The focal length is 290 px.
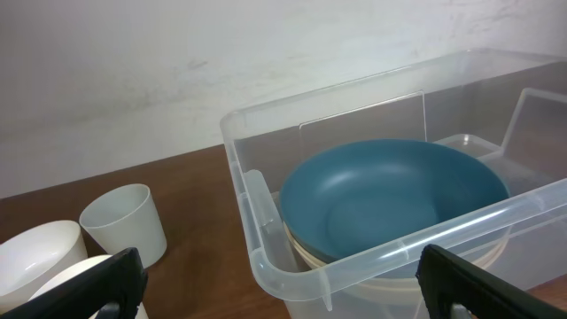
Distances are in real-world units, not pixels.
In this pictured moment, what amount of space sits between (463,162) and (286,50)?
382 millimetres

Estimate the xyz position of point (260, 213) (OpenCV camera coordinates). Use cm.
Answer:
(-1.6, 3.6, 19.6)

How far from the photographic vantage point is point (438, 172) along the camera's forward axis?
32.1cm

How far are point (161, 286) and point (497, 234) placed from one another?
0.315 meters

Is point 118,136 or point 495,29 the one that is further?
point 495,29

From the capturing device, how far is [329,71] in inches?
23.22

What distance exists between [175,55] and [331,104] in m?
0.322

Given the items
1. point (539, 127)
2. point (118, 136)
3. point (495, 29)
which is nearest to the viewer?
point (539, 127)

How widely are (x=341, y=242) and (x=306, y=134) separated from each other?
15.6cm

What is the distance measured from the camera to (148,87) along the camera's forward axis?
538mm

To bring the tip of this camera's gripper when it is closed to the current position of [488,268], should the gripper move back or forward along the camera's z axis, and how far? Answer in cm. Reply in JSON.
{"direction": "forward", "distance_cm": 10.4}

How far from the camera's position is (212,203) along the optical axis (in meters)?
0.435

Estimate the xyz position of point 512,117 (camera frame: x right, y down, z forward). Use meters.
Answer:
(0.292, -0.055, 0.366)

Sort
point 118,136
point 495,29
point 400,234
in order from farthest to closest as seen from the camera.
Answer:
1. point 495,29
2. point 118,136
3. point 400,234

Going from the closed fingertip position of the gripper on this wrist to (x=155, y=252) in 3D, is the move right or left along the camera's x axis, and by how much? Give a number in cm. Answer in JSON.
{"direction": "left", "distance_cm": 15.4}

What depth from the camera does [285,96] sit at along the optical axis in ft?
1.954

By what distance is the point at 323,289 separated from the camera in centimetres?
14.3

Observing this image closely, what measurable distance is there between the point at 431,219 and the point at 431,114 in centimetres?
19.1

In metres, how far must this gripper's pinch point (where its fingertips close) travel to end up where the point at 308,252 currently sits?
0.149

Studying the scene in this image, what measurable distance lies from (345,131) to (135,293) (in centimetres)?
34.6

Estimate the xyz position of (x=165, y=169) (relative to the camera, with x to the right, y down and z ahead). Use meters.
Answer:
(-0.233, 0.018, 0.558)

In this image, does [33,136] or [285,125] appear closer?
[285,125]

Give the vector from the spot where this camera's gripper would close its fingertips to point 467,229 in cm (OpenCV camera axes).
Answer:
(9.8, 0.3, 5.6)

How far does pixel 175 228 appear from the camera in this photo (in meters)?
0.398

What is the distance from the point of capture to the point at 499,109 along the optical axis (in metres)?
0.376

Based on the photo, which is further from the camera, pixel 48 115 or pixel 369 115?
pixel 48 115

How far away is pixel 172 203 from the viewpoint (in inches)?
17.80
